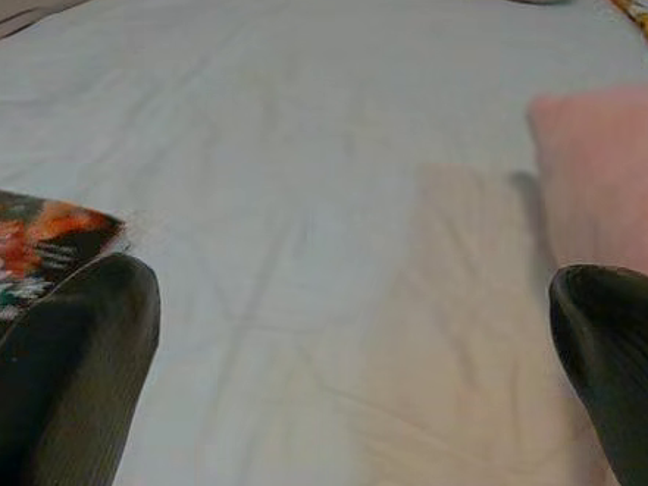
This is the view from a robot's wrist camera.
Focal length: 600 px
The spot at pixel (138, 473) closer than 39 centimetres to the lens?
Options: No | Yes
Yes
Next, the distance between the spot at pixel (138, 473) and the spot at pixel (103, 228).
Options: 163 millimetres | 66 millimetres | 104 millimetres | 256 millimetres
163 millimetres
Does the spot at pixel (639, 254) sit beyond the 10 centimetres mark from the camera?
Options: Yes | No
Yes
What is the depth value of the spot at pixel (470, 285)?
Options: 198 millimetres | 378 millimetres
378 millimetres
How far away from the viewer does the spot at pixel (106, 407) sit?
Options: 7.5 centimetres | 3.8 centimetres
7.5 centimetres
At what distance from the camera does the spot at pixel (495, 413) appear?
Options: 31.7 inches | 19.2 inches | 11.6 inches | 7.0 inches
11.6 inches
